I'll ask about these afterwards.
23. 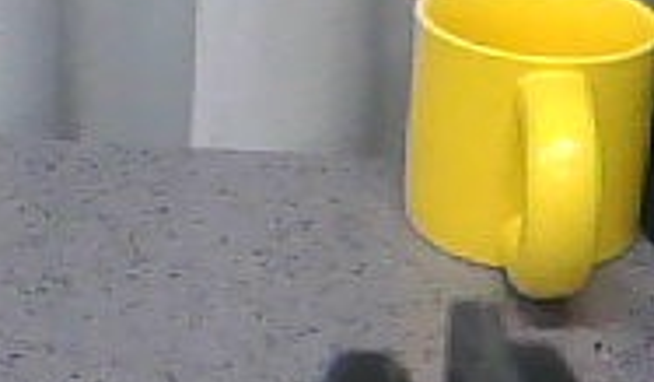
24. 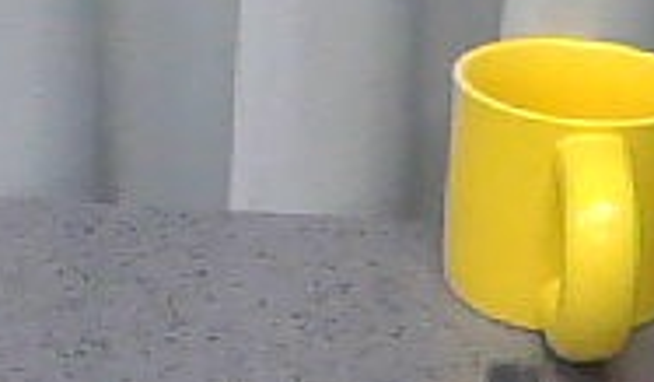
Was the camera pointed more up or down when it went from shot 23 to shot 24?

up

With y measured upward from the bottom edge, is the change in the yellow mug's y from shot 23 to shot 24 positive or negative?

negative

